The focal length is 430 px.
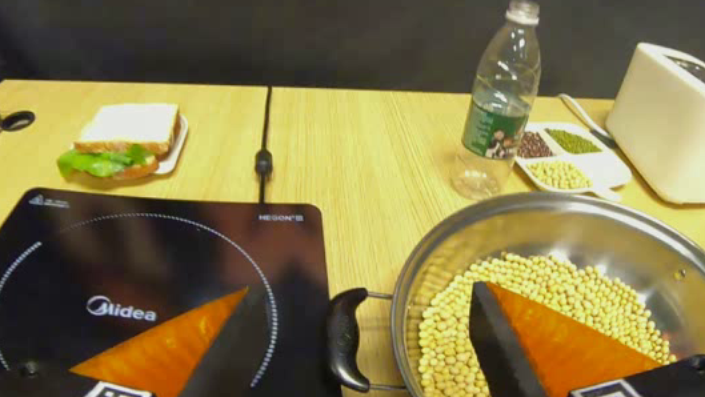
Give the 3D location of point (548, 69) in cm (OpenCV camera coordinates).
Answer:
(39.8, -27.7, 75.7)

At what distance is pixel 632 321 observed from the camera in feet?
0.970

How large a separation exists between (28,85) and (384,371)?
29.78 inches

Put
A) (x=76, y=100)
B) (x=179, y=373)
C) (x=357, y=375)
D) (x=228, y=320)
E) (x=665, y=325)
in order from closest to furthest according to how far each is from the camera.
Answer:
(x=179, y=373) → (x=228, y=320) → (x=357, y=375) → (x=665, y=325) → (x=76, y=100)

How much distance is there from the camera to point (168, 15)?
0.622 m

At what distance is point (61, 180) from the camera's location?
1.349 ft

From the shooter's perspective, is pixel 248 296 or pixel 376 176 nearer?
pixel 248 296

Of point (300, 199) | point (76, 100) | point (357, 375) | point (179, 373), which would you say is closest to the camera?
point (179, 373)

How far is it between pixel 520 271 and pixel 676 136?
30.4 cm

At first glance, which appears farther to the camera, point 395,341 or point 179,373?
point 395,341

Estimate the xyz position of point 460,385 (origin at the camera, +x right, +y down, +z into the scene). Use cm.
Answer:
(6.9, 14.7, 25.7)

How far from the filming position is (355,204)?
1.466 ft

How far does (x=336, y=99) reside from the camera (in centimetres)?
64.3

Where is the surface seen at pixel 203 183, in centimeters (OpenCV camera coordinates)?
(-16.3, -1.4, 44.8)

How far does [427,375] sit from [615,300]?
18.5 centimetres

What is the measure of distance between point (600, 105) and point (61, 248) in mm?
836

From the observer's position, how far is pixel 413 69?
743 mm

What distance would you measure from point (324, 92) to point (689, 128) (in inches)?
21.20

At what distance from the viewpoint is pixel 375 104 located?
2.100ft

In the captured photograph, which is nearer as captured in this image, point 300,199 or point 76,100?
point 300,199

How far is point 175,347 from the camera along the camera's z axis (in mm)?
114

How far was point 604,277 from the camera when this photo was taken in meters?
0.339

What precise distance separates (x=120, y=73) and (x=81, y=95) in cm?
13.9
